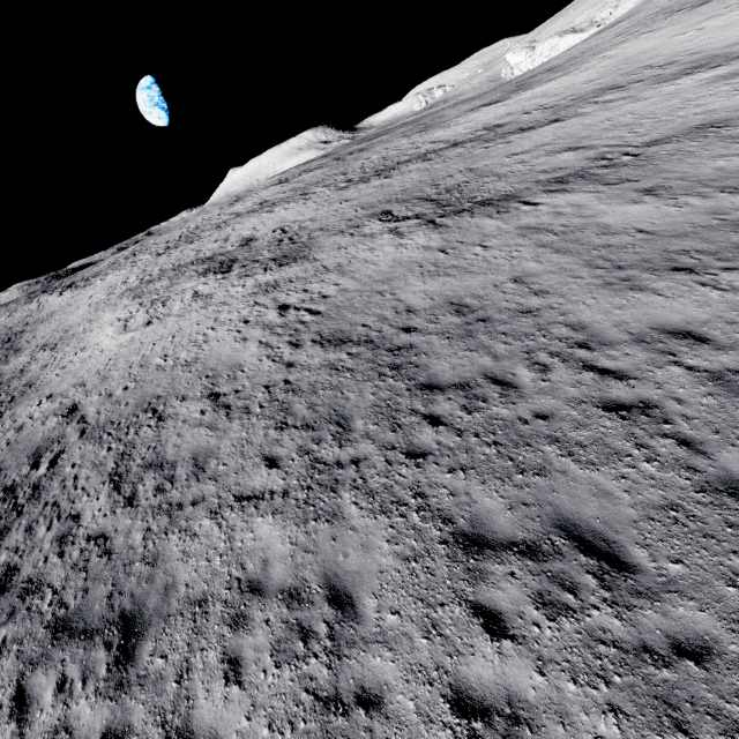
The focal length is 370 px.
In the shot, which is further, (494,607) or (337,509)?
(337,509)

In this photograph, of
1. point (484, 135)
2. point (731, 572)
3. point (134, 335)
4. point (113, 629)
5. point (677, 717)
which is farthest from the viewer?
point (484, 135)

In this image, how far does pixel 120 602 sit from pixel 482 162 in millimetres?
28443

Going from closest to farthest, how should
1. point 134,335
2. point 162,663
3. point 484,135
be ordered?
point 162,663 < point 134,335 < point 484,135

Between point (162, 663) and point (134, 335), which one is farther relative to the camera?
point (134, 335)

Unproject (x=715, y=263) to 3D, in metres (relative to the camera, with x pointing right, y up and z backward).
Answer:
(9.38, 2.87, -10.02)

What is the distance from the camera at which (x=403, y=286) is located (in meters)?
14.4

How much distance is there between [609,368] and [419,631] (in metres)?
6.69

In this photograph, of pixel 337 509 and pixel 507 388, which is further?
pixel 507 388

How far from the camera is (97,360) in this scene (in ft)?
67.5

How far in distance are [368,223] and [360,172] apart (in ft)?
63.1

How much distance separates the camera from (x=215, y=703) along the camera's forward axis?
5586 mm

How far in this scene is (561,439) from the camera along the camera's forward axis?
7.28m

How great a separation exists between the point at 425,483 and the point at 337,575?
2341mm

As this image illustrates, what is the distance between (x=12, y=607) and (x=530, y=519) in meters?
11.2

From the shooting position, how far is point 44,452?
13633mm

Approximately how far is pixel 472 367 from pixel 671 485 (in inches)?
183

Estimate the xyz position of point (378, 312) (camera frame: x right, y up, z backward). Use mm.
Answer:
(316, 2083, -13469)

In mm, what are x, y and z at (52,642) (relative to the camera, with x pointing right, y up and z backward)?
(-6192, -5335, -7219)

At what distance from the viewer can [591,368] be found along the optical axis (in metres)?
8.46

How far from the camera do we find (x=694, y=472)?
20.1 feet

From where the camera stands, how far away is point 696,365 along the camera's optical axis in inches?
304

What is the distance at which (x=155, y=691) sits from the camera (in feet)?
19.6
